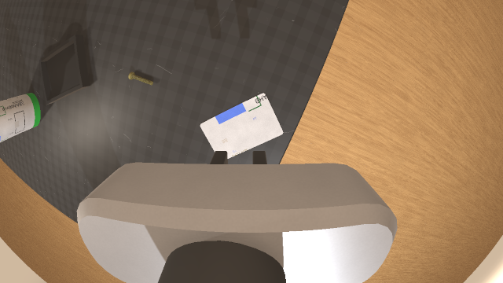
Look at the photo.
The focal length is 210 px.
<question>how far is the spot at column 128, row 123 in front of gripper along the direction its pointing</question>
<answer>0.10m</answer>
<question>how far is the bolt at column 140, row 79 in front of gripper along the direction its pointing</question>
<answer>0.09m</answer>
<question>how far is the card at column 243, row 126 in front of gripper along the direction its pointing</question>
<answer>0.09m</answer>
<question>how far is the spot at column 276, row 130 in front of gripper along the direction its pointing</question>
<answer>0.09m</answer>
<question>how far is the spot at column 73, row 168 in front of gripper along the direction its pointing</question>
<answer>0.10m</answer>
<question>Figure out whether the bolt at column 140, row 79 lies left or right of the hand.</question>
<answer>left</answer>
